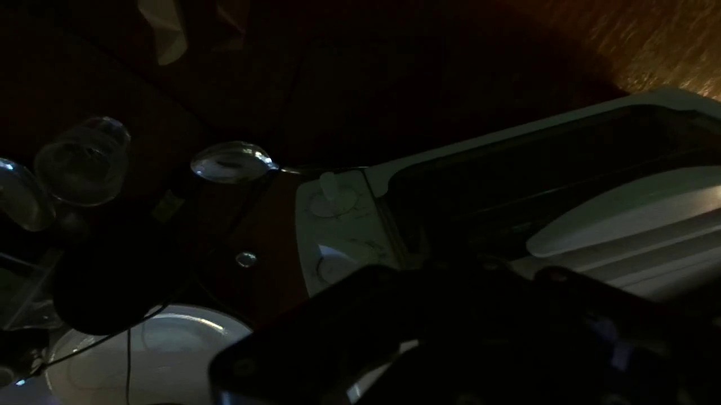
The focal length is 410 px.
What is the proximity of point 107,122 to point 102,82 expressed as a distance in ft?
0.096

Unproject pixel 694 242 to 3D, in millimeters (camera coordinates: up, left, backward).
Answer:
(-23, -192, -241)

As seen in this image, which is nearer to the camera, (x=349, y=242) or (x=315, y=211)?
(x=349, y=242)

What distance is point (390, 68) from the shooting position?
0.350 meters

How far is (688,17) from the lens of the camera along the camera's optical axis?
0.383 metres

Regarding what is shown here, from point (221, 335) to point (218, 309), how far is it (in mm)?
37

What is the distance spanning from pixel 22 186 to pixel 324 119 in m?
0.240

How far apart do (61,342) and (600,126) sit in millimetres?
539

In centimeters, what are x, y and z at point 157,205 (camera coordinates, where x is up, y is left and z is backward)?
(-0.1, 17.7, -35.5)

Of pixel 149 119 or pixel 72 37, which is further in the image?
pixel 149 119

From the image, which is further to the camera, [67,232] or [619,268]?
[67,232]

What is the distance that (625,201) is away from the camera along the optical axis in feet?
0.729

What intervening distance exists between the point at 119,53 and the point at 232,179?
0.402 feet

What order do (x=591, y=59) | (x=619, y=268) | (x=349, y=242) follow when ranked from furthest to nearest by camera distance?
(x=591, y=59), (x=349, y=242), (x=619, y=268)

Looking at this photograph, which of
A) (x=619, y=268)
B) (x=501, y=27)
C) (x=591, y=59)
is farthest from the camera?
(x=591, y=59)

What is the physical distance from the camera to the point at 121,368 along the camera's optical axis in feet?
1.467

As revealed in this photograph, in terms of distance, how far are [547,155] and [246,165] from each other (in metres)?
0.255

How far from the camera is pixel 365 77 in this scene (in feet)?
1.148

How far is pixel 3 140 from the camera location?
31.7cm

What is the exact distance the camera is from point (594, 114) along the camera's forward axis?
0.379 m

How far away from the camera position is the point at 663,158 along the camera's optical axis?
314 millimetres

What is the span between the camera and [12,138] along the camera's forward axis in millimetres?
317

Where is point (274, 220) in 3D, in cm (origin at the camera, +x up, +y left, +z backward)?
(-1.6, 8.8, -40.8)
